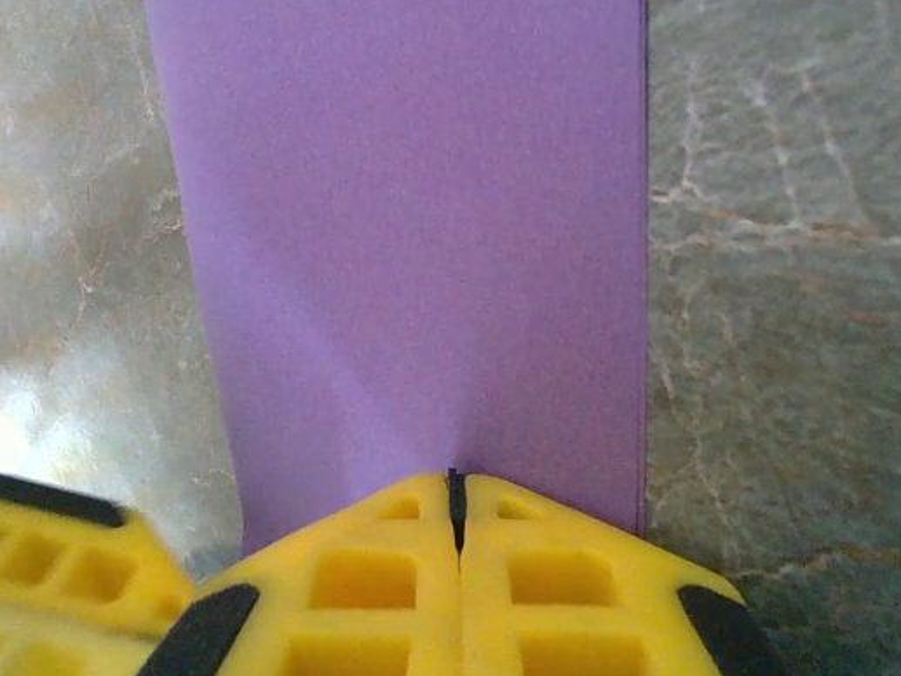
To bring the jaws onto the thin purple paper sheet at [399, 39] vertically in the wrist view, the gripper should travel 6.0cm up.
The camera's distance to the thin purple paper sheet at [399, 39] comes out to 8.3cm.
